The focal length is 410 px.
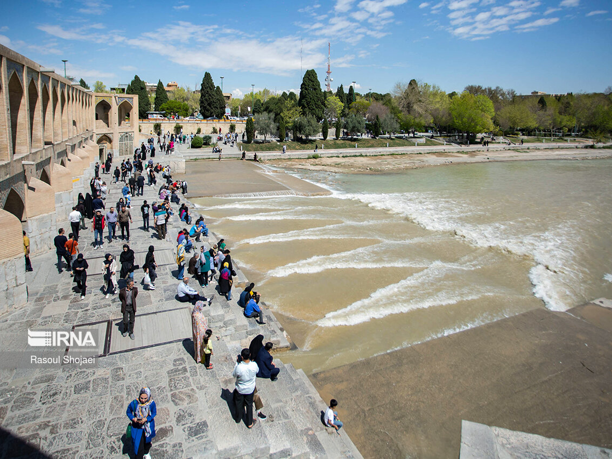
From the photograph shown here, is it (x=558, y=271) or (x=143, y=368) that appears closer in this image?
(x=143, y=368)

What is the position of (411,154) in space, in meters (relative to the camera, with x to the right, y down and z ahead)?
(12.94, -9.25, 49.69)

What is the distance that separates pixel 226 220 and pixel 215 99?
1808 inches

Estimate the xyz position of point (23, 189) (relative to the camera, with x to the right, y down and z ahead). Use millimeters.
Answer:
(-7687, -1087, 11062)

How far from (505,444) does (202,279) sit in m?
6.79

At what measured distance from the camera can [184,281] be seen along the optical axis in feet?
28.5

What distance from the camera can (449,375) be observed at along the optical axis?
763 cm

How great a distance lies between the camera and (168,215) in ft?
43.9

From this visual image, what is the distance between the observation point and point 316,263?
504 inches

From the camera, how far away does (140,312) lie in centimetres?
803

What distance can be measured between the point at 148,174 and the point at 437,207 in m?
16.1

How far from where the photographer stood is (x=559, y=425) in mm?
6567

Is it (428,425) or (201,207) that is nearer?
(428,425)

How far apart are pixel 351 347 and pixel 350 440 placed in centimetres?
306

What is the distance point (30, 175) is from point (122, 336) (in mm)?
7516

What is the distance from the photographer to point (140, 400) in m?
4.67

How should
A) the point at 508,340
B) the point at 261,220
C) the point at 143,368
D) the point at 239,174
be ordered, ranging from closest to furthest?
the point at 143,368
the point at 508,340
the point at 261,220
the point at 239,174

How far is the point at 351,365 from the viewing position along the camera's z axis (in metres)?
7.83

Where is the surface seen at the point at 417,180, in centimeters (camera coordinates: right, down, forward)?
(901, -397, 3276)

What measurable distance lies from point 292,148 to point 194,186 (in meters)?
23.4

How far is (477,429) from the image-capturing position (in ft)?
20.8

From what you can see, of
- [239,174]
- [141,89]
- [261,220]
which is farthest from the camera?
[141,89]

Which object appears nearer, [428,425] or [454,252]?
[428,425]
